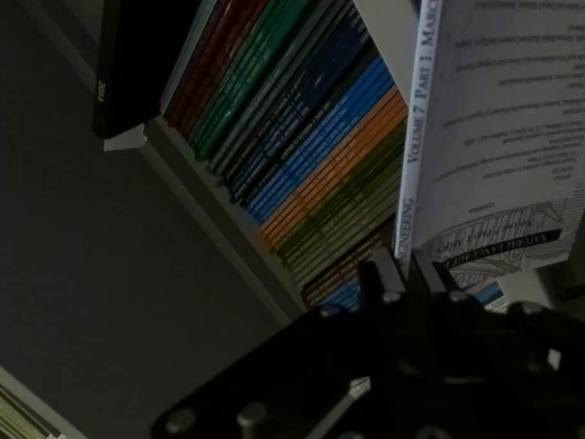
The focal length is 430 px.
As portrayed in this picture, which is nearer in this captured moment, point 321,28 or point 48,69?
point 321,28

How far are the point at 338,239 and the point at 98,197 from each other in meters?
0.296

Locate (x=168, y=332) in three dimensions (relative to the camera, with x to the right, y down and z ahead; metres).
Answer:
(-0.151, 0.139, 0.538)

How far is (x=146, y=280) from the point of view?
54.2cm

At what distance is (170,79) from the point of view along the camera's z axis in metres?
0.401

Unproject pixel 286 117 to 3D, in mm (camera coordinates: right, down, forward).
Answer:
(-5, -94, 396)

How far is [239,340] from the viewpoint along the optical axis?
634 millimetres

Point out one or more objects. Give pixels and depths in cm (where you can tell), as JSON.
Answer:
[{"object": "black leaning folder", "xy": [142, 64], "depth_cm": 36.6}, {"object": "printed cover", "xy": [514, 120]}]

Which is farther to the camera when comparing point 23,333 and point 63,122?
point 63,122

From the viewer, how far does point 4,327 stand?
39.8 centimetres

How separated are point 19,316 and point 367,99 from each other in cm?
37.0

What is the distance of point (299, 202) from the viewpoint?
1.445 feet

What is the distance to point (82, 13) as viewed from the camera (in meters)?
0.580

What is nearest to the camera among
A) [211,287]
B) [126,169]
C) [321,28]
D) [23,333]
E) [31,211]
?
[321,28]

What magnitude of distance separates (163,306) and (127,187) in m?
0.161

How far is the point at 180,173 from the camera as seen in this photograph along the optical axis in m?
0.632

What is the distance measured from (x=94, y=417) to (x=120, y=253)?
17.9cm

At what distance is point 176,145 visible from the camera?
636mm
